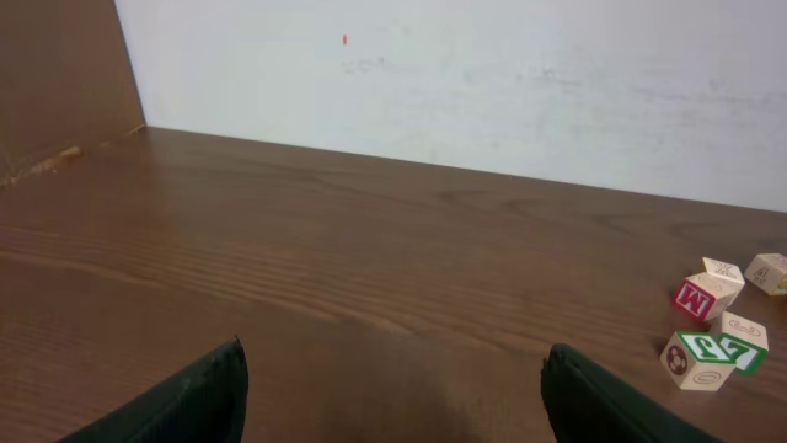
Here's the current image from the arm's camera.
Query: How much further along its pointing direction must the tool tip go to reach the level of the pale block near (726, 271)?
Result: around 9.5 in
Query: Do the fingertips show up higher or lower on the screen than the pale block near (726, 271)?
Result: lower
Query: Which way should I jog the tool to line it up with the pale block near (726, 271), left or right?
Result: right
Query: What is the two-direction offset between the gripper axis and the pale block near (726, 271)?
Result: right: 12.2 in, down: 5.2 in
